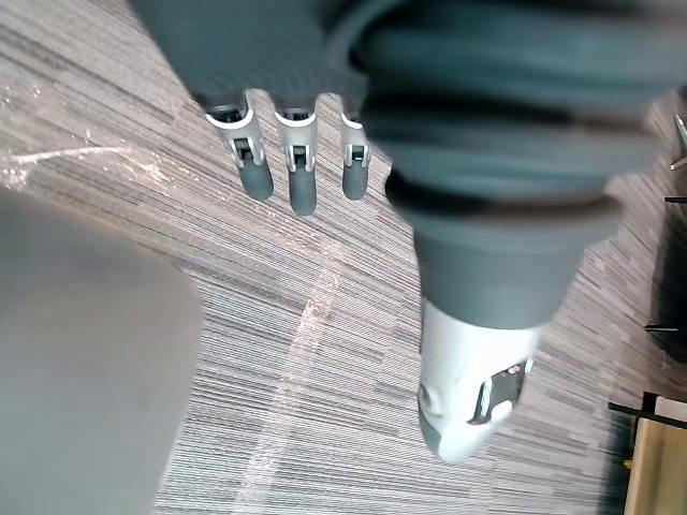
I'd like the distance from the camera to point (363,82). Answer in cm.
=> 6.1 cm
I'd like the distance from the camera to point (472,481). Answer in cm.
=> 84.4 cm
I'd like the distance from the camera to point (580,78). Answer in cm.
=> 4.0 cm
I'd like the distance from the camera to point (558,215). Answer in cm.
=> 5.2 cm
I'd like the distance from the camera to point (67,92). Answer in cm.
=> 44.0 cm
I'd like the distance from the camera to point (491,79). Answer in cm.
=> 4.3 cm
